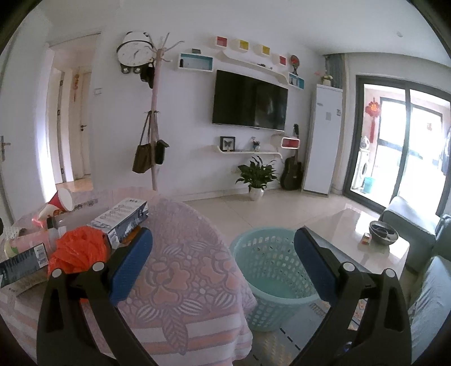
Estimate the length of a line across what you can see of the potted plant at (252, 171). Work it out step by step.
Physical size ≈ 36.8 cm
Edge pixels: (243, 164), (267, 183)
Apparent size = √((267 − 243)² + (183 − 164)²) = 31 px
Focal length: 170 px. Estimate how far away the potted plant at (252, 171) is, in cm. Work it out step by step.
Depth = focal length × physical size ÷ apparent size = 170 × 36.8 ÷ 31 = 201.8 cm
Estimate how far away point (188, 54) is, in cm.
141.4
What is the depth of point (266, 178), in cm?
205.2
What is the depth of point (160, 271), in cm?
21.4
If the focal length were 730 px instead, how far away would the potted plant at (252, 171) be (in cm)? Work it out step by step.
Depth = focal length × physical size ÷ apparent size = 730 × 36.8 ÷ 31 = 866.6 cm
